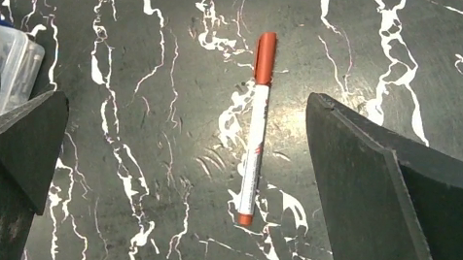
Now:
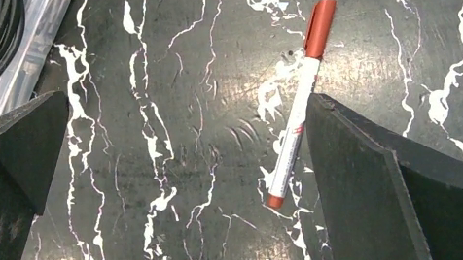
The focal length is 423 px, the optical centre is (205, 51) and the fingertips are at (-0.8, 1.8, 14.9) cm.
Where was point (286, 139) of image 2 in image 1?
[248, 160]
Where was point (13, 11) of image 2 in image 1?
out of view
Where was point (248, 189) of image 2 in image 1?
[220, 212]
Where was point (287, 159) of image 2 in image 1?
[251, 178]
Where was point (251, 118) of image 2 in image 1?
[215, 146]
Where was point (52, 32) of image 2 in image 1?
[26, 91]
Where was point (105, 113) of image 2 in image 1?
[81, 161]
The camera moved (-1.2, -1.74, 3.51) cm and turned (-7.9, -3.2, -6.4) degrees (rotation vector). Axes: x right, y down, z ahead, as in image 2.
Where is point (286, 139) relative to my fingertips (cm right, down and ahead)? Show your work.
Same point in image 1: (248, 160)
Lens distortion: small
Without the rotation = (248, 160) rotated by (7.9, 3.2, 6.4) degrees = (262, 105)
Parallax in y = 105 - 139 = -34 px
Pixels from centre = 105 - 51 = 54 px
Depth = (focal length * move down - pixels from centre * move ahead) / parallax = (423 * (-1.74) - 54 * 3.51) / (-34) = (-736.02 - 189.54) / (-34) = -925.56 / (-34) = 27.2 cm
Right of the camera = (x - centre x) * depth / focal length = (286 - 205) * 27.2 / 423 = 5.2 cm
Down from the camera = (y - centre y) * depth / focal length = (139 - 51) * 27.2 / 423 = 5.7 cm
From the fingertips = (right, down, depth) - fingertips = (5.2, 5.7, 27.2) - (-0.8, 1.8, 14.9) = (6.0, 3.9, 12.3) cm
Between the fingers? no
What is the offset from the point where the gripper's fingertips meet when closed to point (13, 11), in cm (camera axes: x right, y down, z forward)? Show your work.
Same point in image 1: out of view, so can't triangulate
Depth by eye ≈ 29.3 cm
Right of the camera ≈ -13.4 cm
Down from the camera ≈ -2.9 cm
From the fingertips = (right, down, depth) - fingertips = (-13.4, -2.9, 29.3) - (-0.8, 1.8, 14.9) = (-12.6, -4.7, 14.4) cm
Between the fingers? no
